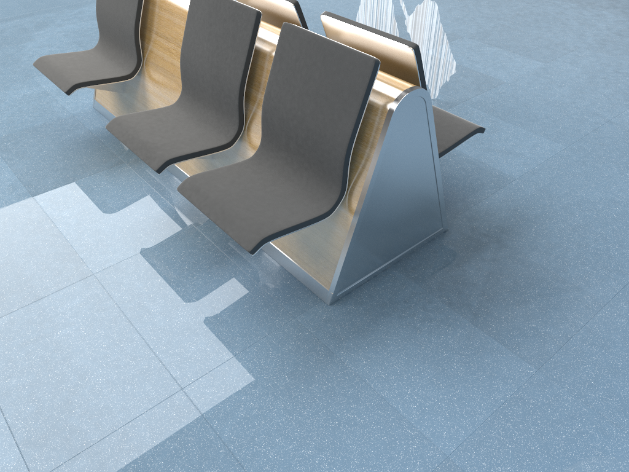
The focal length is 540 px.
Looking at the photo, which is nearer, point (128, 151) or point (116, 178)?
point (116, 178)

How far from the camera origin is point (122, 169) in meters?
2.91

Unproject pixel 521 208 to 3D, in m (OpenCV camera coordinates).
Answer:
(1.00, -0.13, 2.63)

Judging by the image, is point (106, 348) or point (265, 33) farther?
point (265, 33)

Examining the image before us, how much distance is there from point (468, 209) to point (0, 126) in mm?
2762

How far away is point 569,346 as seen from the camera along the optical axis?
6.50 ft

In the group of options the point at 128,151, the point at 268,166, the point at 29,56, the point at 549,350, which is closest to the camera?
the point at 549,350

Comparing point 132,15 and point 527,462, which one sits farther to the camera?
point 132,15

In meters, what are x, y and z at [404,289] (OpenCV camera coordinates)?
(0.36, 0.22, 2.21)

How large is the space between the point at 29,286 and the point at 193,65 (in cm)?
119

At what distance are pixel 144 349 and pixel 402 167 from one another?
115cm

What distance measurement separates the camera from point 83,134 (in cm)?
320

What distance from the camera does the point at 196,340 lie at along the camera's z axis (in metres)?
2.01

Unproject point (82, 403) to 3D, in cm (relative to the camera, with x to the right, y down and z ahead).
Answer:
(-77, 55, 180)

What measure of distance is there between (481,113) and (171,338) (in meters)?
2.38

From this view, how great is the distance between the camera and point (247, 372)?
1.90 metres

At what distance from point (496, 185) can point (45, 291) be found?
7.05 feet

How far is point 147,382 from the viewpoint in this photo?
6.12 feet

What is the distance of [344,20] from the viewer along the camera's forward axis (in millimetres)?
2061

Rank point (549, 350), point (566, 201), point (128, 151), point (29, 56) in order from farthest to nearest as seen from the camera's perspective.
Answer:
point (29, 56) → point (128, 151) → point (566, 201) → point (549, 350)

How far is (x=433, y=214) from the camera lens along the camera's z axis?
2354mm

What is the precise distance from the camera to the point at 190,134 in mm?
2405

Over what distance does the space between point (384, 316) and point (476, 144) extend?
1464 mm
